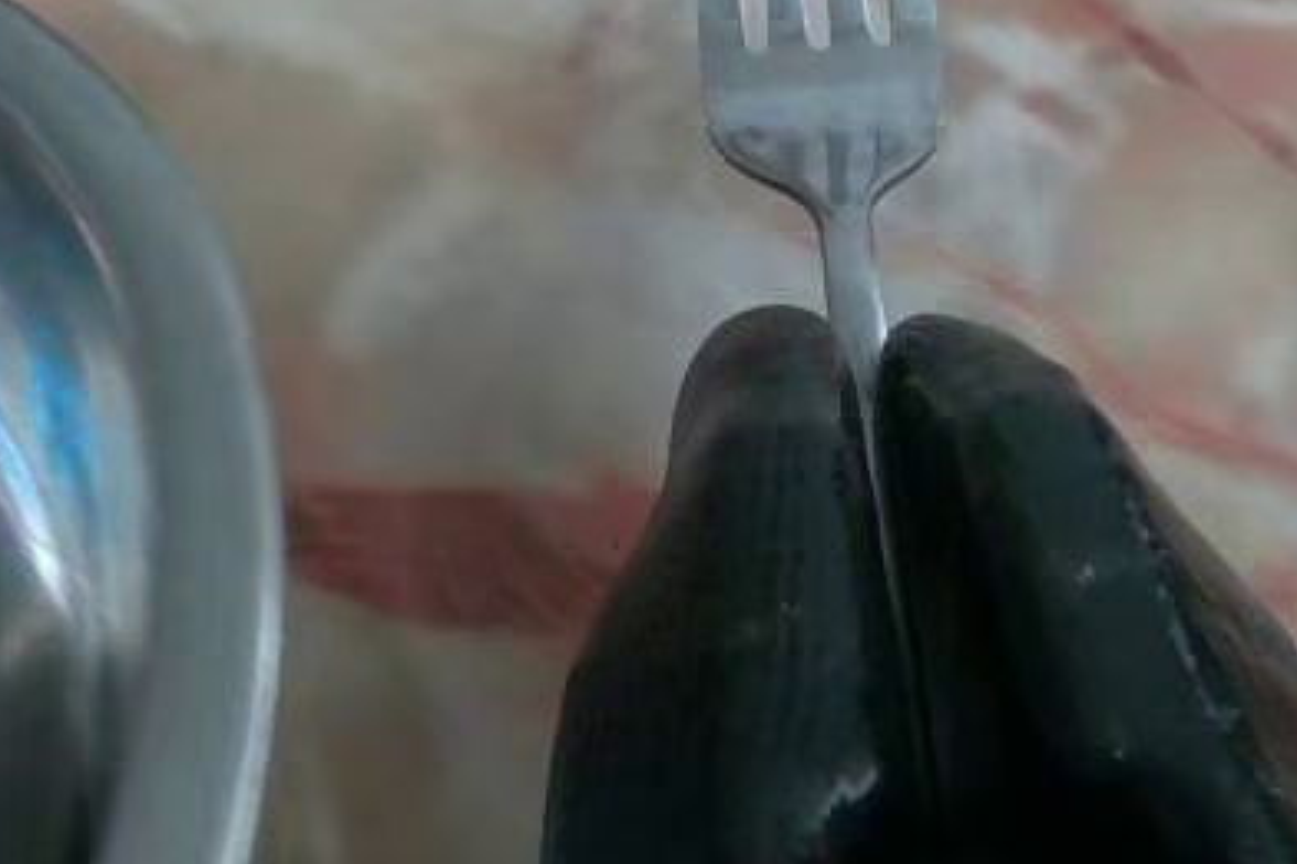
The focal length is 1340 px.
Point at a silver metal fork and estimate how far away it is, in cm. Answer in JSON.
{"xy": [832, 120], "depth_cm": 13.3}
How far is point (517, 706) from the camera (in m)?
0.125
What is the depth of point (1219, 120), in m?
0.176
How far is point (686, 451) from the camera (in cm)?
7.9
